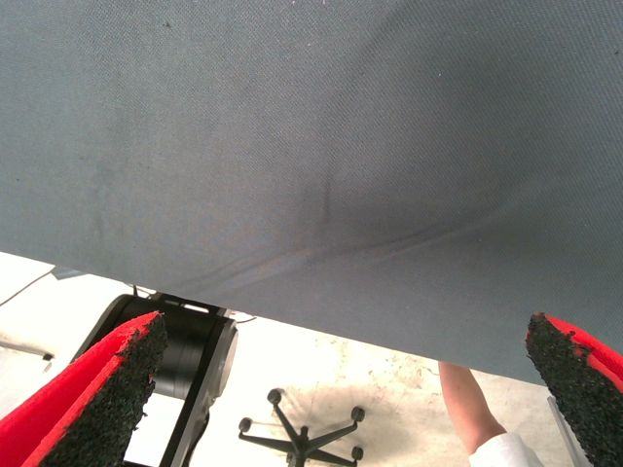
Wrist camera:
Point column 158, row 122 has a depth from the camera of 6.5 in.
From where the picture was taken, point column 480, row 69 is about 5.5 in away.
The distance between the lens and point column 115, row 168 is 7.1 in.
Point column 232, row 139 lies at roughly 6.5 in from the camera.
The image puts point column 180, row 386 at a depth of 18.6 in.
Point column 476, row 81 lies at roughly 5.6 in from the camera.
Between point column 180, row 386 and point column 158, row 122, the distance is 15.9 in.
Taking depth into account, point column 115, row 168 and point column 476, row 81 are 6.5 in apart.
